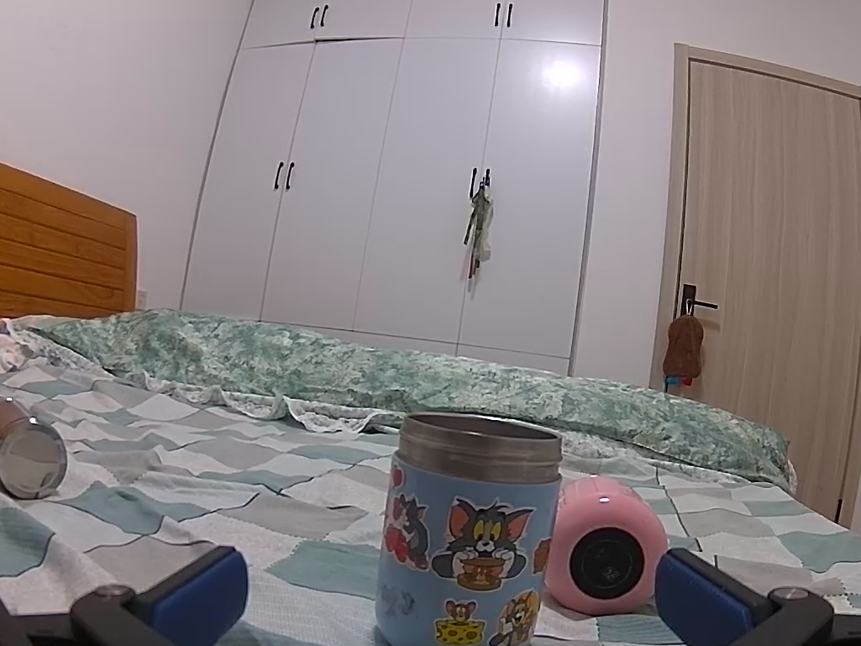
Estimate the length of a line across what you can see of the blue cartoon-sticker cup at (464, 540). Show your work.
Physical size ≈ 7.8 cm
Edge pixels: (383, 529), (547, 553)
Apparent size = √((547 - 383)² + (553 - 529)²) = 166 px
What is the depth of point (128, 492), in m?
0.472
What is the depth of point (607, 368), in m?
2.312
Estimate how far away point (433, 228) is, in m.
2.419
